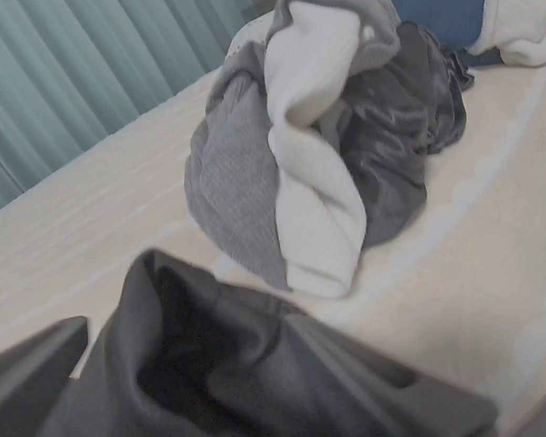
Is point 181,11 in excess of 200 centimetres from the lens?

No.

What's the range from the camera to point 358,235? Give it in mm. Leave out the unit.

140

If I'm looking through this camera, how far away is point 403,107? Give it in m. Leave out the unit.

0.154

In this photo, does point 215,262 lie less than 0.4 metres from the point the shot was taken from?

Yes.

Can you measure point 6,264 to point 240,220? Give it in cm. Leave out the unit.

46.0

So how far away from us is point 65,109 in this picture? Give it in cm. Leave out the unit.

98.7

